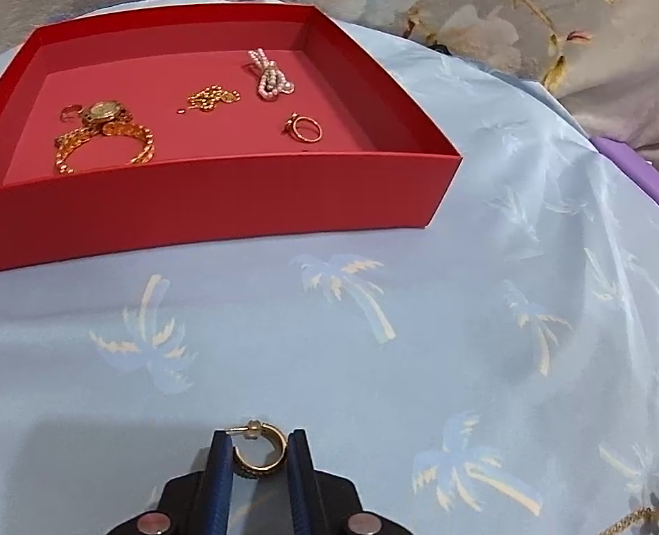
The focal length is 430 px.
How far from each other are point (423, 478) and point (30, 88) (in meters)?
0.348

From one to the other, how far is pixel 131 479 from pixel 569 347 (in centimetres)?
20.2

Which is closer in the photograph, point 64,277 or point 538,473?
point 538,473

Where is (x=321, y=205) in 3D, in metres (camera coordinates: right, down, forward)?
(-0.003, -0.028, 0.196)

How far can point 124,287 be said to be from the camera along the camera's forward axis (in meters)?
0.162

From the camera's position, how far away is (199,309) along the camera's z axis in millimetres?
161

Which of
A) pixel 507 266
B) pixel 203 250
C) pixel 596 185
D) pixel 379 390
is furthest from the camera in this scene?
pixel 596 185

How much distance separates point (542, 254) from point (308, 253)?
156 mm

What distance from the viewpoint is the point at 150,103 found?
0.872 ft

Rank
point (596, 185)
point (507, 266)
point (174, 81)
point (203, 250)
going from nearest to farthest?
1. point (203, 250)
2. point (507, 266)
3. point (174, 81)
4. point (596, 185)

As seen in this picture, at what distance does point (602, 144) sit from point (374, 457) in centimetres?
61.4

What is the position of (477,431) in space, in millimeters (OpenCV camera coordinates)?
(57, 58, 145)

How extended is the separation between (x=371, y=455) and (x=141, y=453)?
0.074 meters

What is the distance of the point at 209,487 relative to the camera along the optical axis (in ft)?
0.273

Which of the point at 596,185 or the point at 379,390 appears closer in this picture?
the point at 379,390

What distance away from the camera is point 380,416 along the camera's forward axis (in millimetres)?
141

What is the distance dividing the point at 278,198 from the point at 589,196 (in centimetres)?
30.5

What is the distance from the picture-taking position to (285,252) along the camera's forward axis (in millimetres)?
196

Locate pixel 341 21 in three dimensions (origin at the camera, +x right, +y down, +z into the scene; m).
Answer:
(0.024, -0.272, 0.415)

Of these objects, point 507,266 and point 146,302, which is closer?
point 146,302

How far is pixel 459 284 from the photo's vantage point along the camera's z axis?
20.6 centimetres

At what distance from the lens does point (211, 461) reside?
9.4 centimetres

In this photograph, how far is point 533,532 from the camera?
0.381 feet
